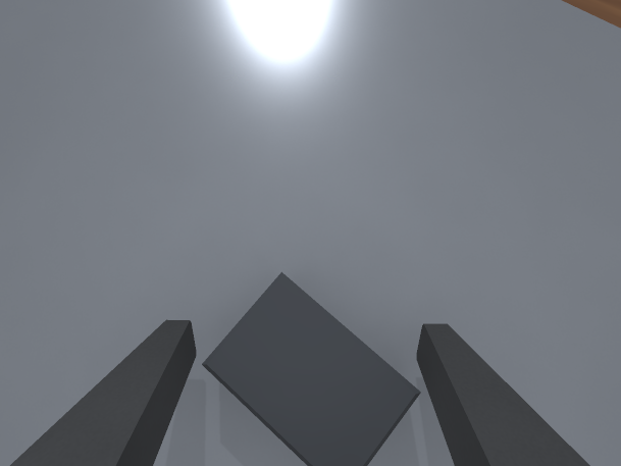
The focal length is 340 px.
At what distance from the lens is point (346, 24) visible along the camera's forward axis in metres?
0.15

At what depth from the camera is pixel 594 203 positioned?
13.1 cm

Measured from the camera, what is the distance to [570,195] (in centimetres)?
13.2

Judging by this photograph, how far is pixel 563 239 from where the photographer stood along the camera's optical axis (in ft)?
0.42

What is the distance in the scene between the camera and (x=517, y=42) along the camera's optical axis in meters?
0.15

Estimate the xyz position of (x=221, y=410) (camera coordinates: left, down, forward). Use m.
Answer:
(0.031, 0.061, 0.116)

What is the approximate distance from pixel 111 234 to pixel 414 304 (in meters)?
0.12

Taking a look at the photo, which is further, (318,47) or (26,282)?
(318,47)

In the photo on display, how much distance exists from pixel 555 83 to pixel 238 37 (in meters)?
0.14

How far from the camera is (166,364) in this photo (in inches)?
3.55

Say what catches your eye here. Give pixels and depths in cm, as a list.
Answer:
- block (311,381): 9.9 cm

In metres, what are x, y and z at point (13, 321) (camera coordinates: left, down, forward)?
(0.109, 0.032, 0.123)

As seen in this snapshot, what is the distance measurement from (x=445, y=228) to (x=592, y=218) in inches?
2.25

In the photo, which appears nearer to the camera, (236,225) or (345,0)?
(236,225)

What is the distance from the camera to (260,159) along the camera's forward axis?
0.14 metres

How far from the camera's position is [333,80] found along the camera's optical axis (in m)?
0.14
